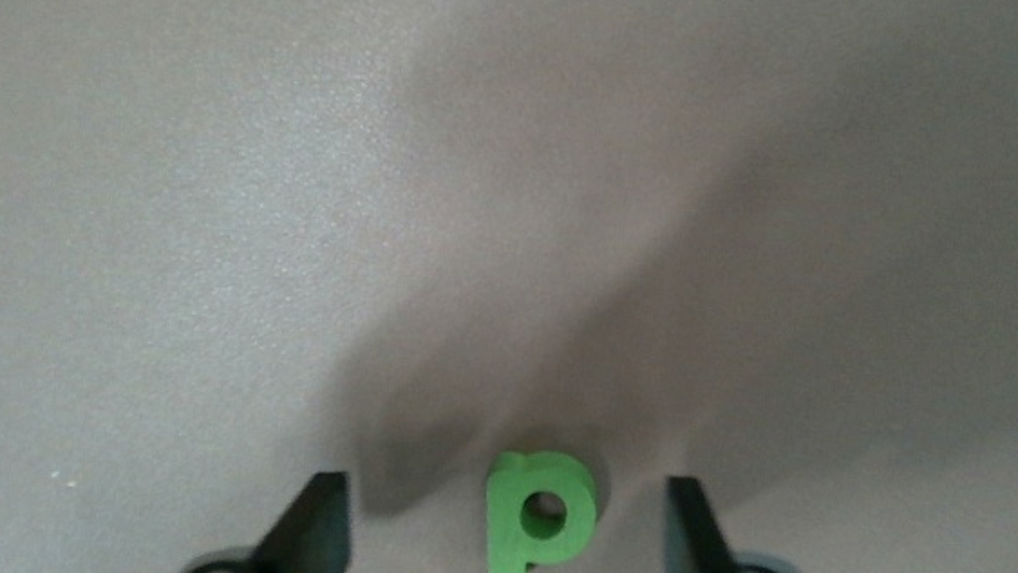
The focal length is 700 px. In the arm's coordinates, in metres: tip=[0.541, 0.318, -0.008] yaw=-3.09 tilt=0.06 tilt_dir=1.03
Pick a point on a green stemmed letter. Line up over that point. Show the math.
Green stemmed letter: at (539, 521)
Where the gripper would land: (511, 505)
Offset right in the picture ≈ 0.007 m
Offset up in the picture ≈ -0.002 m
Picture right, in the arm's axes = (cos(yaw), sin(yaw)) = (cos(-3.09), sin(-3.09)) = (-0.999, -0.052)
Picture up, in the arm's axes = (-sin(yaw), cos(yaw)) = (0.052, -0.999)
Move = offset right · picture right + offset up · picture up = 0.007 · (-0.999, -0.052) + (-0.002) · (0.052, -0.999) = (-0.007, 0.002) m
Goal = tip + move = (0.541, 0.318) + (-0.007, 0.002) = (0.534, 0.320) m
Distance to move = √((-0.007)² + 0.002²) = 0.007 m
Lined up already (within 0.02 m)? 0.007 < 0.02, so yes
